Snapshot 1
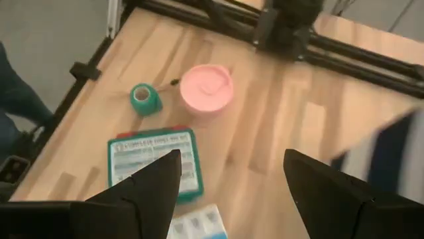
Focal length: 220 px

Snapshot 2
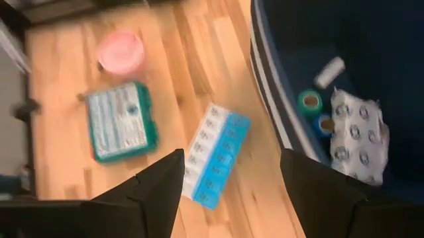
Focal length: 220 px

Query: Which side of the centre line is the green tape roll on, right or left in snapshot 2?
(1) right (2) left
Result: (1) right
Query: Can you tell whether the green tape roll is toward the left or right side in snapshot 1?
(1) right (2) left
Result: (2) left
